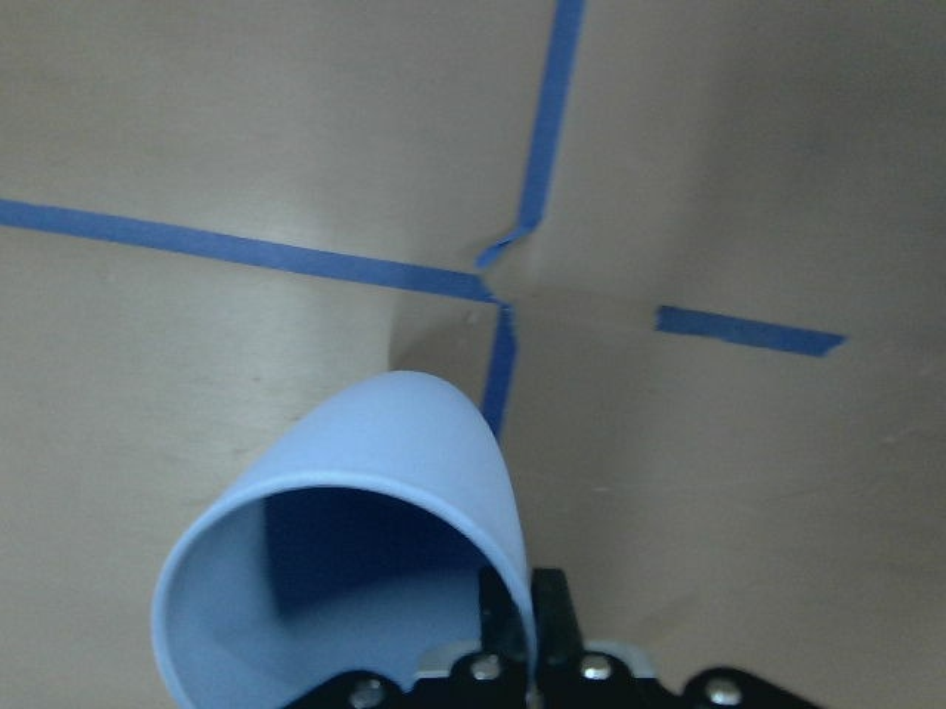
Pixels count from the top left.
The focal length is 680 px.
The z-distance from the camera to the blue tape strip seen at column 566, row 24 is 24.2 centimetres.
